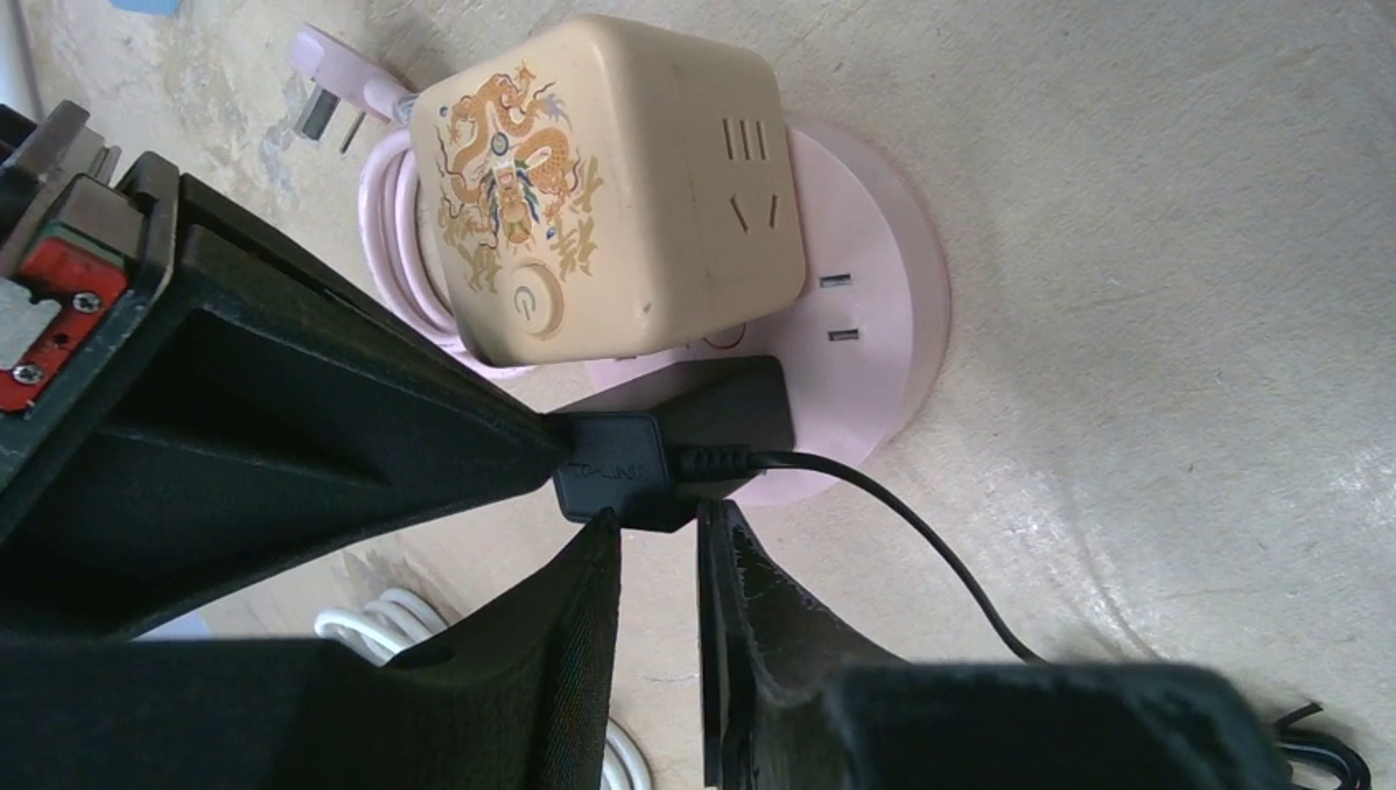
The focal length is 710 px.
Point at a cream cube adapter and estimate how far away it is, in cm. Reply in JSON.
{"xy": [598, 144], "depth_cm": 11.3}
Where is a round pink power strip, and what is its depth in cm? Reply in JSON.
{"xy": [855, 341], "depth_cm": 16.3}
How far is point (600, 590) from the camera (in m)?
0.097
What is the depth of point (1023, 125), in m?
0.158
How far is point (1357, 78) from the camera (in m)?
0.127
